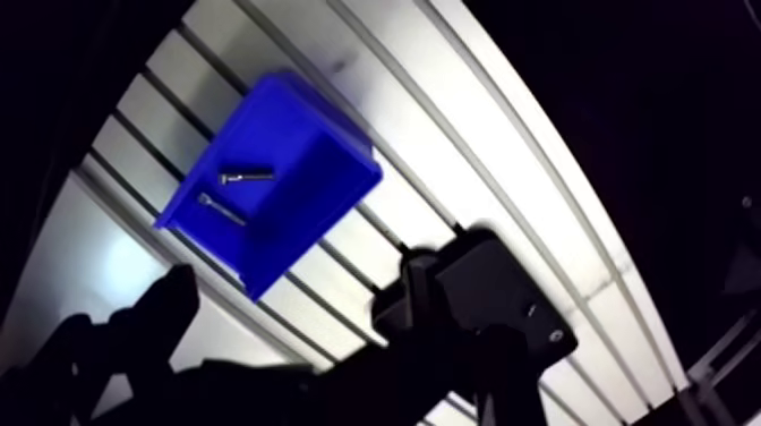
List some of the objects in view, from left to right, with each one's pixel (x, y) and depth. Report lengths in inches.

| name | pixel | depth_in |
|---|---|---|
| metal bolt | [223, 178] | 13.6 |
| blue plastic bin | [323, 164] | 13.9 |

